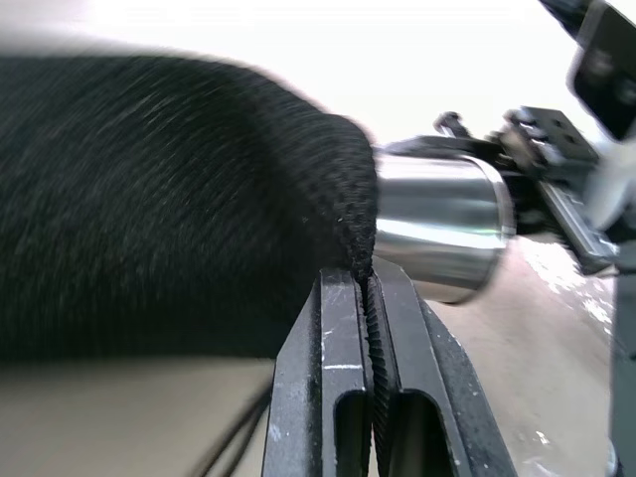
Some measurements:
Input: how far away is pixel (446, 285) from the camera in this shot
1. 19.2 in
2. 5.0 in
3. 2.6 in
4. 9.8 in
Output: 2. 5.0 in
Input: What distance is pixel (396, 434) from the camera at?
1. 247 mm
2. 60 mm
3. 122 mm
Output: 2. 60 mm
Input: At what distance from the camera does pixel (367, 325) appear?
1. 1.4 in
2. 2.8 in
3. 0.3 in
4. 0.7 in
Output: 2. 2.8 in
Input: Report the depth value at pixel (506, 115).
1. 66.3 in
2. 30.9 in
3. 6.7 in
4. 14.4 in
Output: 3. 6.7 in
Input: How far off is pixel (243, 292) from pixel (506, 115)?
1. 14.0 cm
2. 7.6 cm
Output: 1. 14.0 cm
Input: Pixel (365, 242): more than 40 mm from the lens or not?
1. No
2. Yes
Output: 2. Yes
